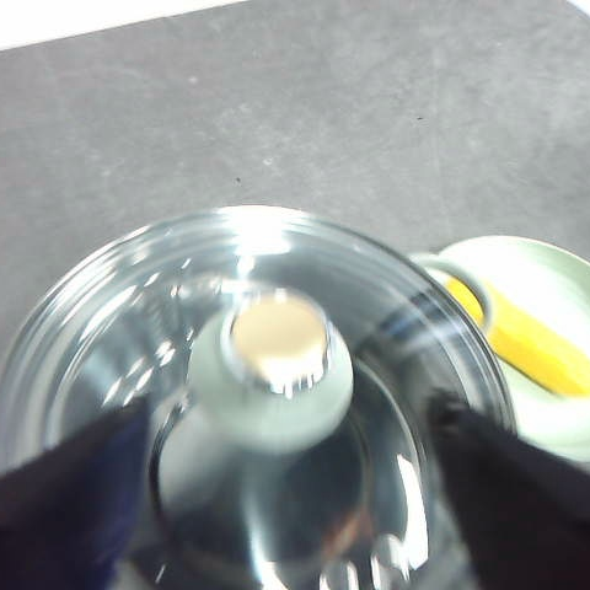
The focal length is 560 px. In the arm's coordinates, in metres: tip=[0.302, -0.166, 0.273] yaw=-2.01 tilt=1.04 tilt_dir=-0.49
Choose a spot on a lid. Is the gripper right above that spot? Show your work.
Lid: pixel (288, 349)
Going straight down, the gripper lands at: (267, 552)
Error right in the picture ≈ 0.004 m
Error up in the picture ≈ 0.054 m
Picture right, in the arm's axes = (cos(yaw), sin(yaw)) = (cos(-2.01), sin(-2.01)) = (-0.425, -0.905)
Picture up, in the arm's axes = (-sin(yaw), cos(yaw)) = (0.905, -0.425)
Move = error right · picture right + error up · picture up = 0.004 · (-0.425, -0.905) + 0.054 · (0.905, -0.425) = (0.047, -0.027) m
Goal = tip + move = (0.302, -0.166) + (0.047, -0.027) = (0.349, -0.193) m
Length of the move = √(0.047² + (-0.027)²) = 0.054 m
Lined up (within 0.02 m)? 0.054 ≥ 0.02, so no
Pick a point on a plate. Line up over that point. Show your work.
Plate: pixel (556, 285)
Going straight down, the gripper lands at: (267, 552)
Error right in the picture ≈ 0.249 m
Error up in the picture ≈ 0.244 m
Picture right, in the arm's axes = (cos(yaw), sin(yaw)) = (cos(-2.01), sin(-2.01)) = (-0.425, -0.905)
Picture up, in the arm's axes = (-sin(yaw), cos(yaw)) = (0.905, -0.425)
Move = error right · picture right + error up · picture up = 0.249 · (-0.425, -0.905) + 0.244 · (0.905, -0.425) = (0.115, -0.329) m
Goal = tip + move = (0.302, -0.166) + (0.115, -0.329) = (0.417, -0.495) m
Length of the move = √(0.115² + (-0.329)²) = 0.349 m
Lined up before moving (within 0.02 m)? 0.349 ≥ 0.02, so no
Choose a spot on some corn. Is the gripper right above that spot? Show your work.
Corn: pixel (520, 338)
Going straight down, the gripper lands at: (267, 552)
Error right in the picture ≈ 0.187 m
Error up in the picture ≈ 0.169 m
Picture right, in the arm's axes = (cos(yaw), sin(yaw)) = (cos(-2.01), sin(-2.01)) = (-0.425, -0.905)
Picture up, in the arm's axes = (-sin(yaw), cos(yaw)) = (0.905, -0.425)
Move = error right · picture right + error up · picture up = 0.187 · (-0.425, -0.905) + 0.169 · (0.905, -0.425) = (0.073, -0.241) m
Goal = tip + move = (0.302, -0.166) + (0.073, -0.241) = (0.375, -0.407) m
Length of the move = √(0.073² + (-0.241)²) = 0.252 m
Lined up (within 0.02 m)? 0.252 ≥ 0.02, so no
